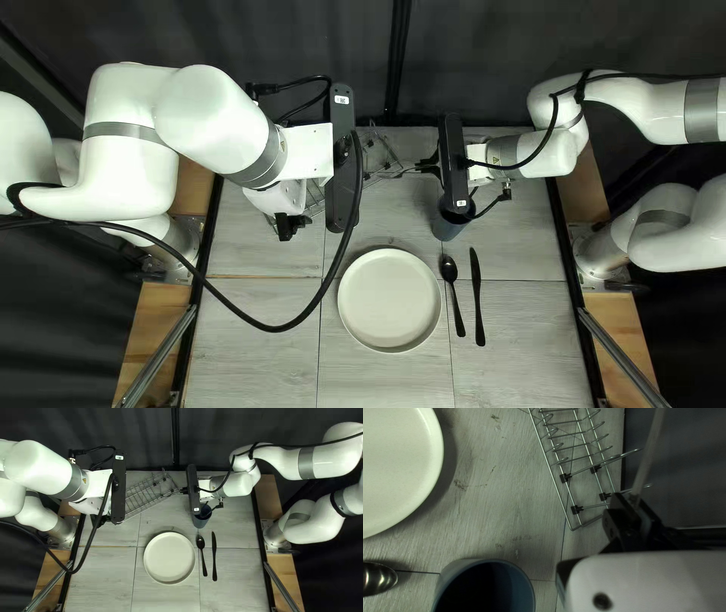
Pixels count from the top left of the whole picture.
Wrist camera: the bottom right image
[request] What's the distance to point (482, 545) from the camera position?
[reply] 0.319 meters
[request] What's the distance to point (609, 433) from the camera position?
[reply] 0.516 meters
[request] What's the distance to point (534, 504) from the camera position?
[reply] 0.377 meters
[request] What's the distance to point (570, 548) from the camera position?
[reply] 0.404 meters
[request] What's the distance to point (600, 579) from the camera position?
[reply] 0.074 meters
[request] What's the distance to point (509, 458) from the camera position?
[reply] 0.364 meters
